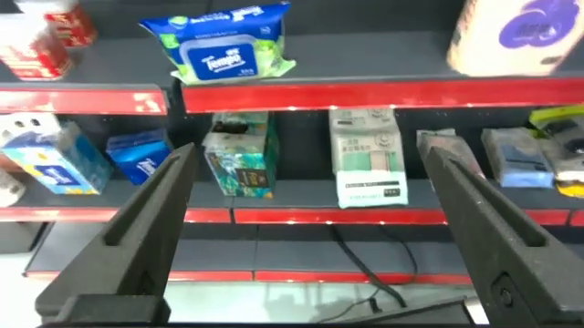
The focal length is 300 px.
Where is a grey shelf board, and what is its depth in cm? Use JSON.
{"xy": [298, 194], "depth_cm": 79.2}
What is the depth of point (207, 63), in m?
0.435
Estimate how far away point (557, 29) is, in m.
0.392
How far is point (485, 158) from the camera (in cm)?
84.9
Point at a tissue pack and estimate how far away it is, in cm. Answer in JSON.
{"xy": [139, 150], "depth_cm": 72.3}
